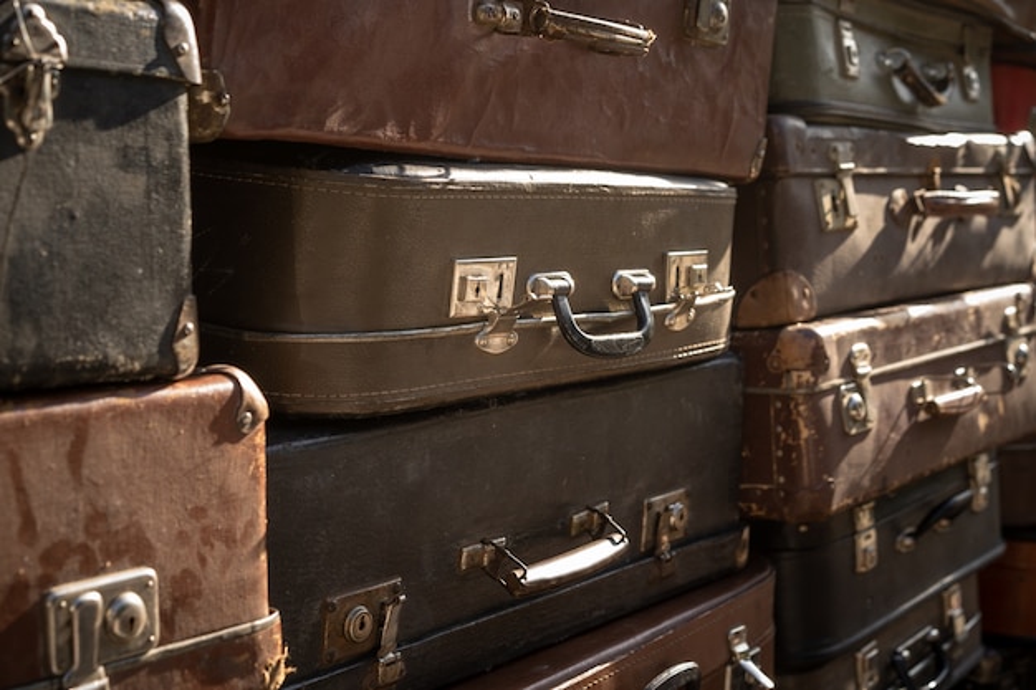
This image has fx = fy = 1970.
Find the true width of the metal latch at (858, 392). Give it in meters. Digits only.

0.03

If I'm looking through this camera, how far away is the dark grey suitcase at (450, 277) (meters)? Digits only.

1.73

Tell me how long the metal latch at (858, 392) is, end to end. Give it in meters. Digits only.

0.10

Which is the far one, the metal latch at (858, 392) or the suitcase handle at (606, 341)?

metal latch

